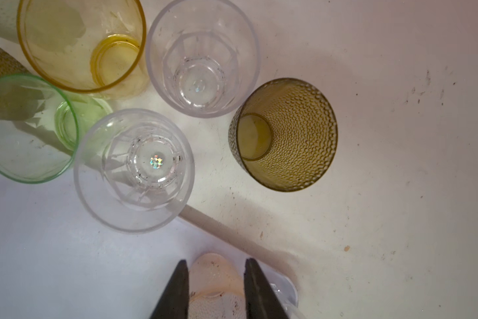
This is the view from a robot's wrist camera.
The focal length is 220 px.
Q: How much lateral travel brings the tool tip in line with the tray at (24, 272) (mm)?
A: 207 left
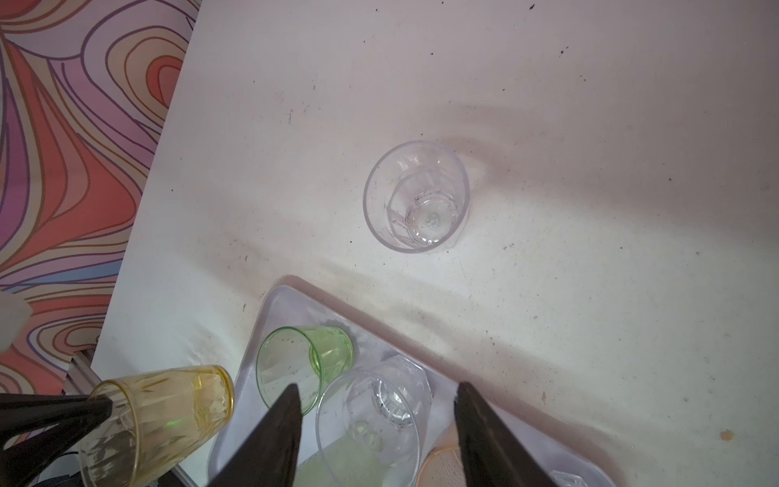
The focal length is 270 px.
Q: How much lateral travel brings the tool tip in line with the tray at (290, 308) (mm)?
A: 111 left
